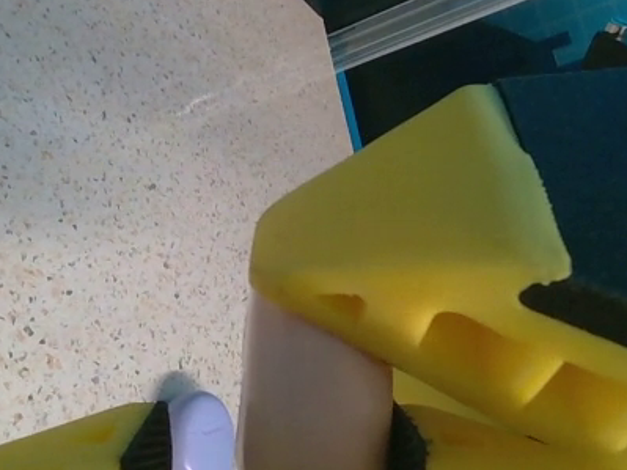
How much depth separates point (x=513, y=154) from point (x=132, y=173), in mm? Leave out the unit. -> 247
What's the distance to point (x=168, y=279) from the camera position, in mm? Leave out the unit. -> 325
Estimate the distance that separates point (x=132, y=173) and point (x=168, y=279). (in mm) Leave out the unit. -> 60
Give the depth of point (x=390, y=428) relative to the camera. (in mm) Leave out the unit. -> 83
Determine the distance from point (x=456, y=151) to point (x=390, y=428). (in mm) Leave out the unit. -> 37
